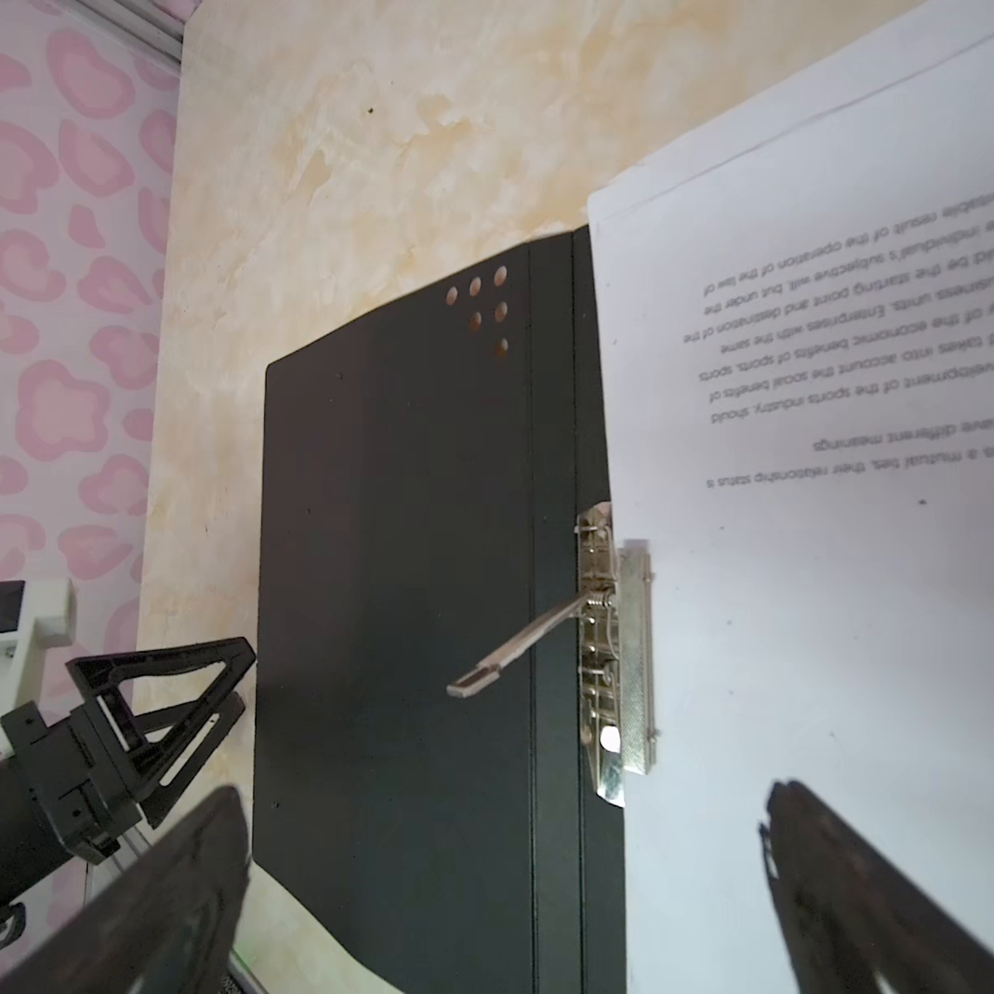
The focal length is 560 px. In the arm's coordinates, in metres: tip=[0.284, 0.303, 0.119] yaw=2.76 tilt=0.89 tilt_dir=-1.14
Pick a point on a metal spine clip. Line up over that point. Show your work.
Metal spine clip: pixel (613, 655)
Where the gripper would land: (722, 699)
Gap right in the picture: about -0.037 m
Gap up in the picture: about 0.009 m
Picture right, in the arm's axes = (cos(yaw), sin(yaw)) = (cos(2.76), sin(2.76)) = (-0.928, 0.372)
Picture up, in the arm's axes = (-sin(yaw), cos(yaw)) = (-0.372, -0.928)
Move = gap right * picture right + gap up * picture up = -0.037 * (-0.928, 0.372) + 0.009 * (-0.372, -0.928) = (0.031, -0.022) m
Target = tip + move = (0.284, 0.303) + (0.031, -0.022) = (0.315, 0.281) m
Length of the move = sqrt(0.031^2 + (-0.022)^2) = 0.038 m
Lined up to begin with (within 0.02 m)? 0.038 >= 0.02, so no
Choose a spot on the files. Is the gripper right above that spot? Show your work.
Files: pixel (961, 603)
Where the gripper would land: (722, 699)
Gap right in the picture: about 0.059 m
Gap up in the picture: about 0.030 m
Picture right, in the arm's axes = (cos(yaw), sin(yaw)) = (cos(2.76), sin(2.76)) = (-0.928, 0.372)
Picture up, in the arm's axes = (-sin(yaw), cos(yaw)) = (-0.372, -0.928)
Move = gap right * picture right + gap up * picture up = 0.059 * (-0.928, 0.372) + 0.030 * (-0.372, -0.928) = (-0.066, -0.006) m
Target = tip + move = (0.284, 0.303) + (-0.066, -0.006) = (0.218, 0.297) m
Length of the move = sqrt((-0.066)^2 + (-0.006)^2) = 0.066 m
Lined up (within 0.02 m)? 0.066 >= 0.02, so no
